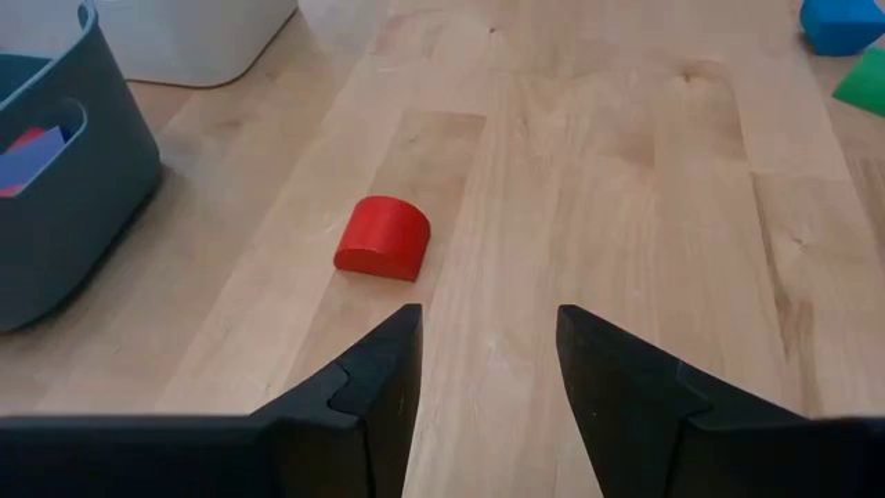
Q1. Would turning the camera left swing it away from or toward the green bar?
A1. Away from.

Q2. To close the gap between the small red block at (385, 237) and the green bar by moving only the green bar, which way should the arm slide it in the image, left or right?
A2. Left.

